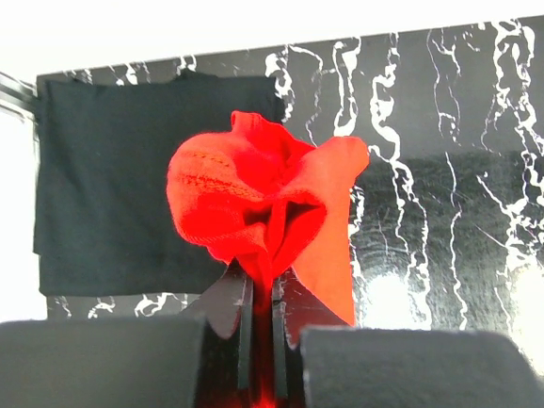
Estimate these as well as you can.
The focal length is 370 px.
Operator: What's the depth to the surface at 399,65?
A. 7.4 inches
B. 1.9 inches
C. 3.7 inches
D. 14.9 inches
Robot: D. 14.9 inches
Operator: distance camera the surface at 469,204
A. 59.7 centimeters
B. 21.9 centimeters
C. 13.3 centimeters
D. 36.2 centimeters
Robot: D. 36.2 centimeters
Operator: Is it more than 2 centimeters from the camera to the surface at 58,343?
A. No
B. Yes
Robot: B. Yes
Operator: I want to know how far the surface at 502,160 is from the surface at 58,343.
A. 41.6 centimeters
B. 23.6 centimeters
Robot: A. 41.6 centimeters
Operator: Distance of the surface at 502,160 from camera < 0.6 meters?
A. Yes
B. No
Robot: A. Yes
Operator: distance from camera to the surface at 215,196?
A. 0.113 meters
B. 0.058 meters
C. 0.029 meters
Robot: A. 0.113 meters
